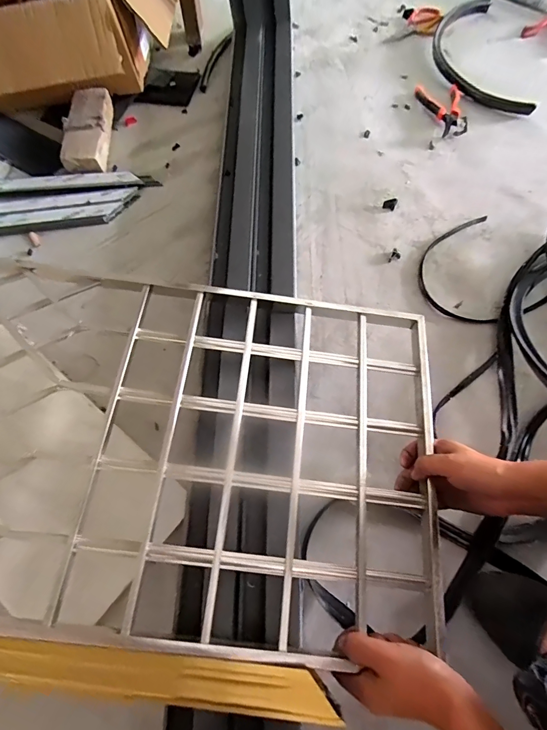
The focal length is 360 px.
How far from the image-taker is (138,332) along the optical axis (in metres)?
0.483

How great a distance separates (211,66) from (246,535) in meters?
1.008

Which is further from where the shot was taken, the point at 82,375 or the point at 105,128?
the point at 105,128

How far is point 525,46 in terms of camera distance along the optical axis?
2.917 feet

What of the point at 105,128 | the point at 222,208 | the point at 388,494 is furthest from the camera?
the point at 105,128

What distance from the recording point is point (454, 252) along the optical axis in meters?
0.666

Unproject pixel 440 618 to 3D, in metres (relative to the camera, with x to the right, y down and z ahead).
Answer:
(0.174, 0.264, 0.378)

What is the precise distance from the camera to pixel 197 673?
1.120ft

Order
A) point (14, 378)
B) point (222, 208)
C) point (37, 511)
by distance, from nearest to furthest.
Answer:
1. point (37, 511)
2. point (14, 378)
3. point (222, 208)

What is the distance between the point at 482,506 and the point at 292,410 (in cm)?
23.6

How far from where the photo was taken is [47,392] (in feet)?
1.489

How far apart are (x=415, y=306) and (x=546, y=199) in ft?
1.284

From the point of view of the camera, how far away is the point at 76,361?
572mm

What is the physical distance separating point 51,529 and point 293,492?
31.7 cm

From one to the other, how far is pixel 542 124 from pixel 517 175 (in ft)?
0.554

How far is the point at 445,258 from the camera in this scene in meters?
0.660

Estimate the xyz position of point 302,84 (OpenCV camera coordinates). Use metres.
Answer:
(0.068, -0.659, 0.853)

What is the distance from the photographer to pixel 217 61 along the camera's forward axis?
2.866 feet

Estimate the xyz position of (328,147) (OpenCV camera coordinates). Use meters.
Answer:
(0.117, -0.464, 0.774)

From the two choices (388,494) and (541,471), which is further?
(388,494)

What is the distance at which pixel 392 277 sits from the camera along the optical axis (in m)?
0.644

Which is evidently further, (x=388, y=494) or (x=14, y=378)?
(x=14, y=378)

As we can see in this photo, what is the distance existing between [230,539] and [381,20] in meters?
1.265
